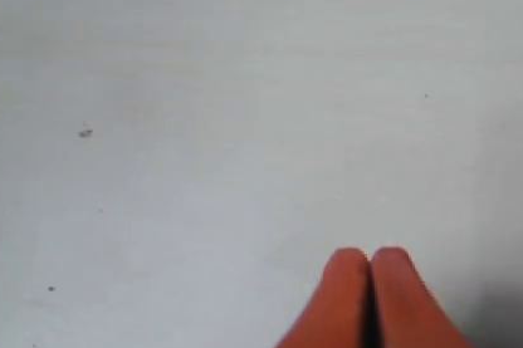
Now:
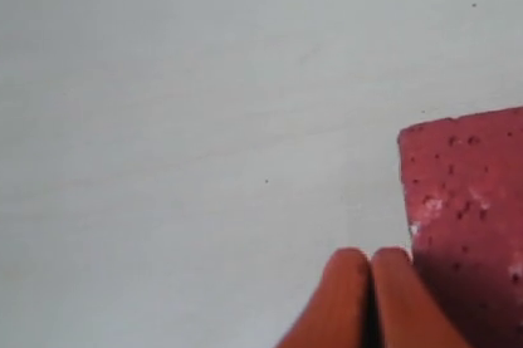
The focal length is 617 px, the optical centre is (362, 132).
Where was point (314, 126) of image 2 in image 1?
[484, 51]
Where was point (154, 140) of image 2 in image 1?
[311, 23]
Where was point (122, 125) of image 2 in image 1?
[279, 0]
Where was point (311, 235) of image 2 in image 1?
[465, 159]
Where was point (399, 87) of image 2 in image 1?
out of view
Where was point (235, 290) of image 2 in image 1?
[379, 193]
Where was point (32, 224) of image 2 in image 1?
[172, 75]
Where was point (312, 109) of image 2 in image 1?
[483, 34]
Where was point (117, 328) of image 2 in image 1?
[252, 199]
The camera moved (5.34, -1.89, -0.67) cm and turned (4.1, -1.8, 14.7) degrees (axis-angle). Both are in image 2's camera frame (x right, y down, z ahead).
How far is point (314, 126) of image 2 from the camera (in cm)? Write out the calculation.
Same point in image 1: (484, 51)
Lens distortion: small
Without the rotation = (484, 51) rotated by (-4.1, 1.8, -14.7) degrees = (484, 64)
Shift in x = 484 - 314 = 170 px
Pixels from centre = 484 - 362 = 122 px
Depth = (focal length · move right - pixels from centre · move ahead) / shift = (617 · 5.34 - 122 · (-0.67)) / 170 = (3294.78 - (-81.74)) / 170 = 3376.52 / 170 = 19.9 cm
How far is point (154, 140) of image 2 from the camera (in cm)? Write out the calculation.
Same point in image 1: (311, 23)
Lens distortion: small
Without the rotation = (311, 23) rotated by (-4.1, 1.8, -14.7) degrees = (311, 82)
Shift in x = 311 - 154 = 157 px
Pixels from centre = 311 - 362 = -51 px
Depth = (focal length · move right - pixels from centre · move ahead) / shift = (617 · 5.34 - (-51) · (-0.67)) / 157 = (3294.78 - 34.17) / 157 = 3260.61 / 157 = 20.8 cm
